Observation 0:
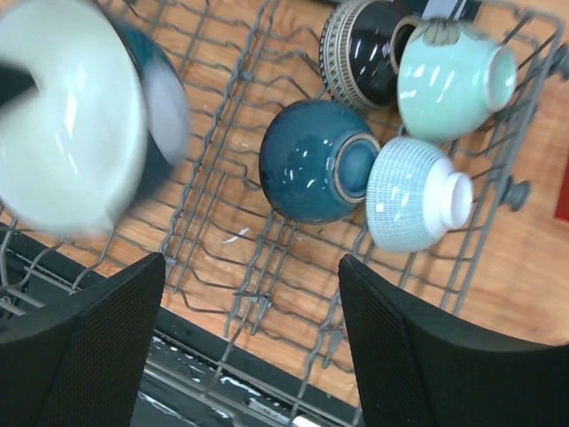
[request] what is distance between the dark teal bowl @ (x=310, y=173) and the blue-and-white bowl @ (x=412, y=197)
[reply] ~8.7 centimeters
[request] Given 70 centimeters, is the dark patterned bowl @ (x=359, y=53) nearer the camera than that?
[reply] Yep
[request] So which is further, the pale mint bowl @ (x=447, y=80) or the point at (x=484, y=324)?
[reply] The point at (x=484, y=324)
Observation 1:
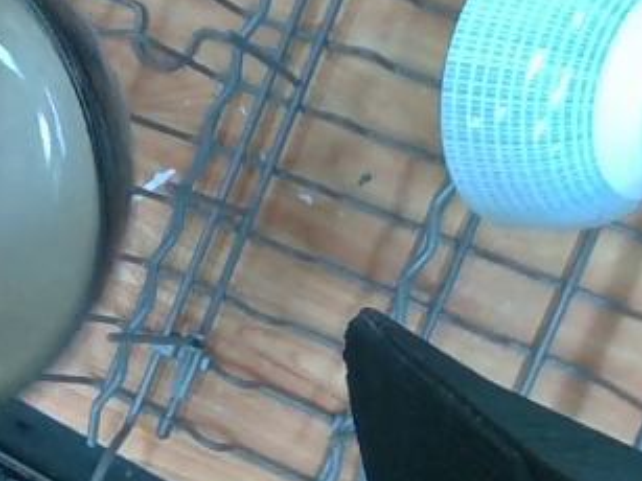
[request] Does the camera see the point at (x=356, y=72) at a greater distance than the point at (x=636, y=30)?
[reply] Yep
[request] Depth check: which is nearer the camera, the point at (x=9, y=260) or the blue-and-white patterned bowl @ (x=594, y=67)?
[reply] The point at (x=9, y=260)
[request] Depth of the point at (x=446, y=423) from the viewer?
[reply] ~10.8 centimeters
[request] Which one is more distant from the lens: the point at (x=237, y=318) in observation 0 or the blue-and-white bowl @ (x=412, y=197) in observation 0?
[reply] The point at (x=237, y=318) in observation 0
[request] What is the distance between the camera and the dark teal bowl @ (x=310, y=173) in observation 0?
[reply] ~32.3 centimeters
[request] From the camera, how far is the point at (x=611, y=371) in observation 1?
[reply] ~38.7 centimeters
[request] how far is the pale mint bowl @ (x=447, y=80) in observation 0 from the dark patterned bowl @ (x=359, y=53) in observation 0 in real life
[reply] ~7.9 centimeters
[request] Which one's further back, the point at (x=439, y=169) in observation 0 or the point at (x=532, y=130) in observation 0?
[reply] The point at (x=532, y=130) in observation 0
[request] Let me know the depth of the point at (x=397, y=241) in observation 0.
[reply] ~34.5 centimeters
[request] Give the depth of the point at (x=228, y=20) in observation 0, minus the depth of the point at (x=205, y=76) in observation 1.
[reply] 7.7 centimeters
